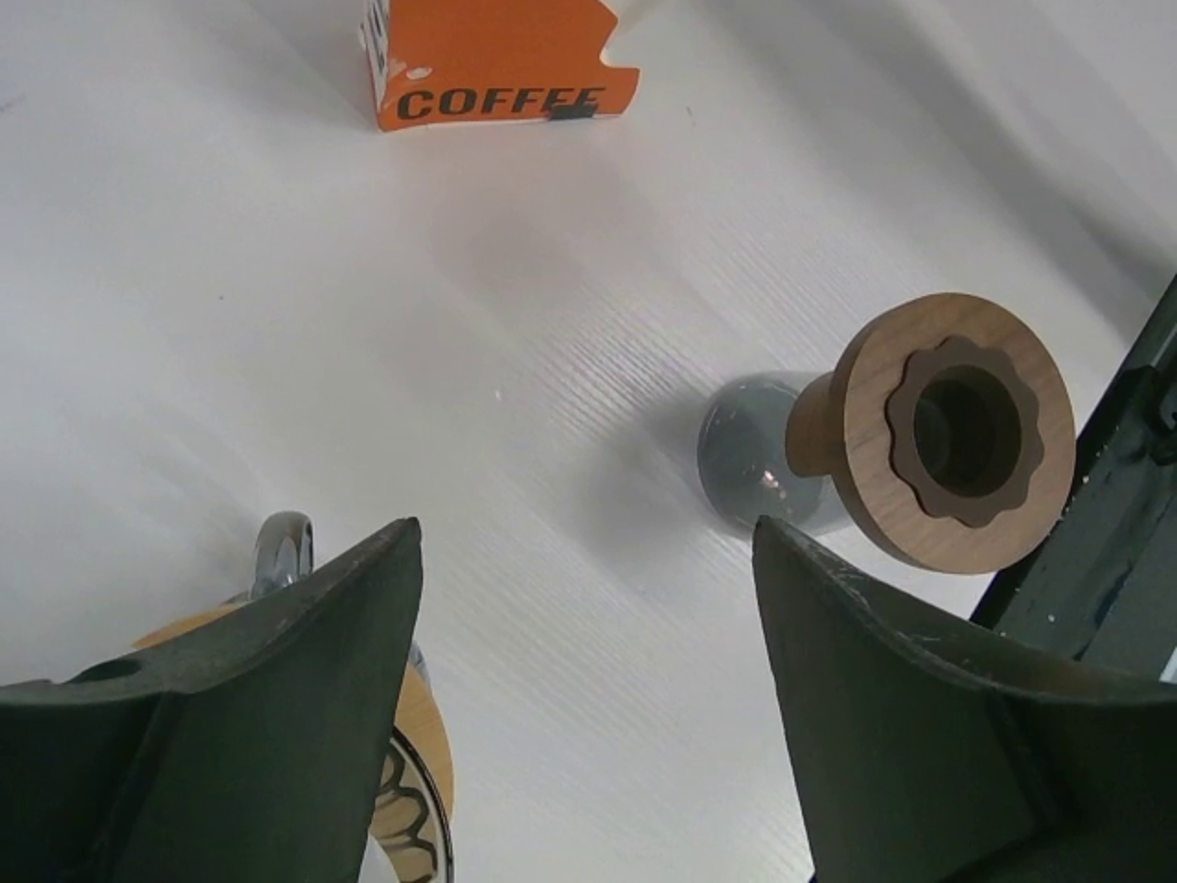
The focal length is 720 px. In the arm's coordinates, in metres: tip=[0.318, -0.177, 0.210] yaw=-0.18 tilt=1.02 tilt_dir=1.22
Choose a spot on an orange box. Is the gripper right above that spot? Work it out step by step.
Orange box: at (491, 72)
Where the gripper would land: (480, 533)
Gap right in the image ≈ -0.004 m
Gap up in the image ≈ 0.199 m
Image right, in the arm's axes = (cos(yaw), sin(yaw)) = (cos(-0.18), sin(-0.18)) = (0.984, -0.179)
Image up, in the arm's axes = (-sin(yaw), cos(yaw)) = (0.179, 0.984)
Move = gap right × image right + gap up × image up = -0.004 × (0.984, -0.179) + 0.199 × (0.179, 0.984) = (0.032, 0.197) m
New position = tip + move = (0.318, -0.177) + (0.032, 0.197) = (0.350, 0.020) m
Length of the move = √(0.032² + 0.197²) = 0.200 m
Lined up (within 0.02 m)? 0.200 ≥ 0.02, so no
